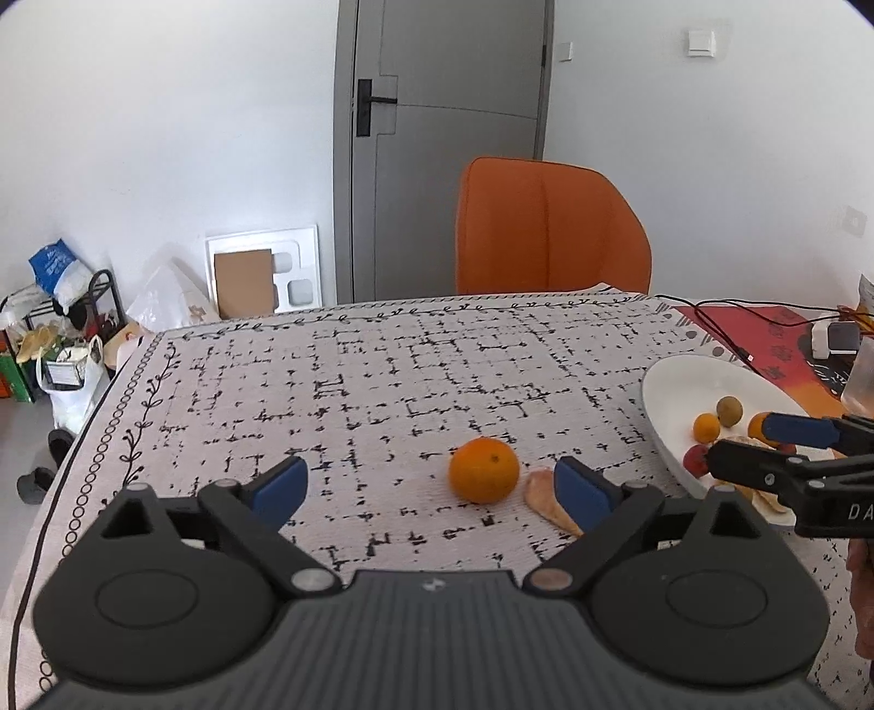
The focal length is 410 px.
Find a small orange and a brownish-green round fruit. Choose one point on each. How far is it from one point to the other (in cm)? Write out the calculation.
Small orange: pixel (484, 469), depth ~ 22.5 cm
Brownish-green round fruit: pixel (730, 410), depth ~ 28.9 cm
Difference in the image plane ~ 23.4 cm
Depth difference = 28.9 - 22.5 = 6.4 cm
Distance = sqrt(difference in the image plane**2 + depth difference**2) = sqrt(23.4**2 + 6.4**2) = 24.3 cm
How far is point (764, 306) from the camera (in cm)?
61.5
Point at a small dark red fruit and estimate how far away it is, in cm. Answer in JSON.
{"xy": [696, 457], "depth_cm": 24.2}
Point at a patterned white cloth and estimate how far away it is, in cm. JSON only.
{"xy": [371, 390], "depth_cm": 32.3}
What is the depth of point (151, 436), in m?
0.258
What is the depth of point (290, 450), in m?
0.261
